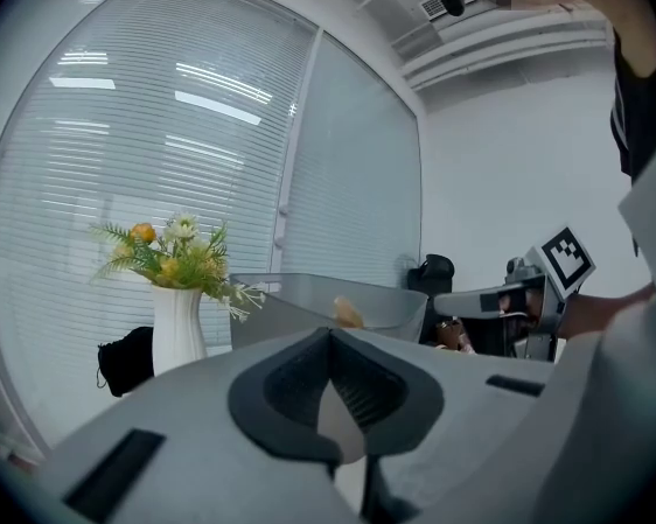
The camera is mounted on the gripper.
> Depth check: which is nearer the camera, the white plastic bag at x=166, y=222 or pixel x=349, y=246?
white plastic bag not found
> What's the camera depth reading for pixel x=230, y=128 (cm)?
41.4
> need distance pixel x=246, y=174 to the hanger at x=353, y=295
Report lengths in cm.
no hanger in this image
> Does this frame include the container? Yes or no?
yes
